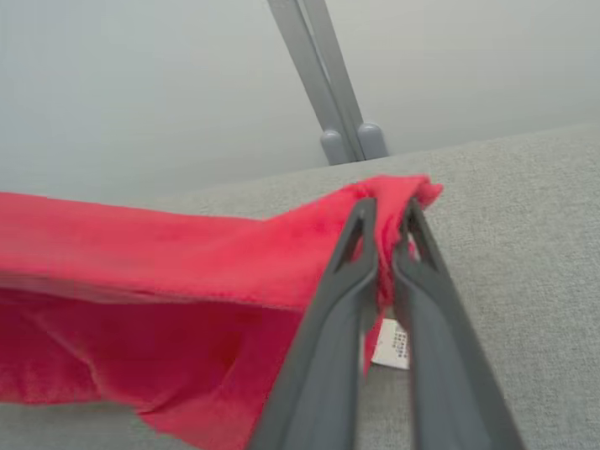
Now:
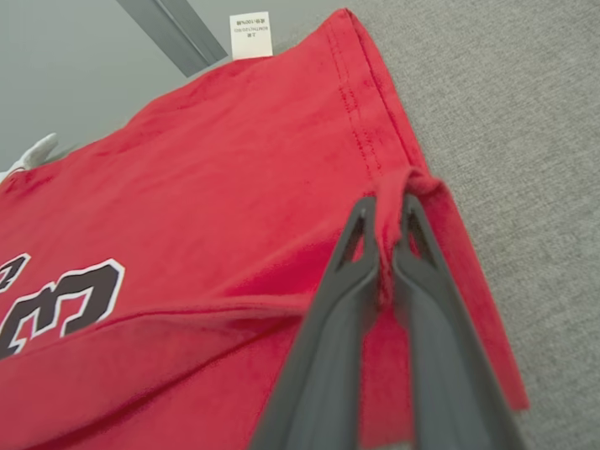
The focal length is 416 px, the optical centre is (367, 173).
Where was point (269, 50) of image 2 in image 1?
hidden
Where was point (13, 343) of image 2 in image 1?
hidden
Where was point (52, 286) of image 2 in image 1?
hidden
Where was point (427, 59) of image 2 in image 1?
[574, 285]
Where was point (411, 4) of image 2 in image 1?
[566, 210]
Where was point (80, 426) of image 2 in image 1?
out of view
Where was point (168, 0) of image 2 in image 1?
[330, 68]
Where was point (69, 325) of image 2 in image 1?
hidden
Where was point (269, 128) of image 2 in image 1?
hidden
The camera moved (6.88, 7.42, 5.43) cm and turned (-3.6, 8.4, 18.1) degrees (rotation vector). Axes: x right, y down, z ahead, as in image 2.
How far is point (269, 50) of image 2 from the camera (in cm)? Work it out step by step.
Match in image 1: hidden, so can't triangulate
Estimated depth ~ 27.3 cm
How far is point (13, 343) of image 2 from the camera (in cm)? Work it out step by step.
Match in image 1: hidden, so can't triangulate
Estimated depth ~ 18.9 cm
